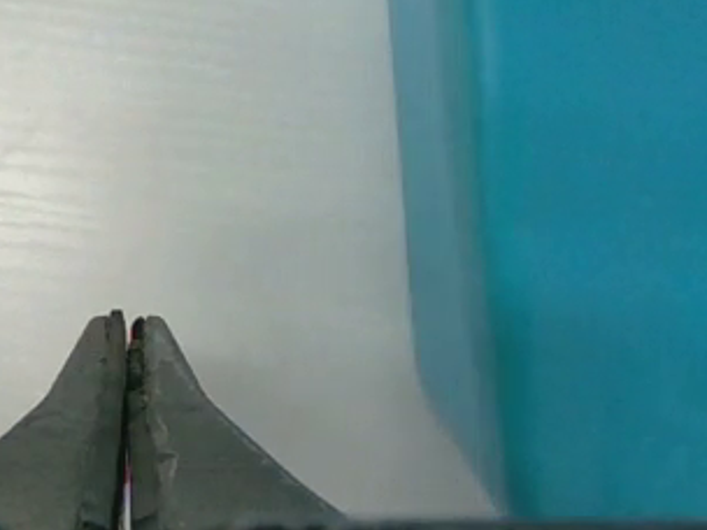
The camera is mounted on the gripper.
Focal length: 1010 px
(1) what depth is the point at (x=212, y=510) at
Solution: 0.079 m
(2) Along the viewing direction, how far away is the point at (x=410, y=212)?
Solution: 0.183 m
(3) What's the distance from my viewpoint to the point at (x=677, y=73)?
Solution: 0.128 m
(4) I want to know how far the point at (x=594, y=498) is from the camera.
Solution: 0.137 m
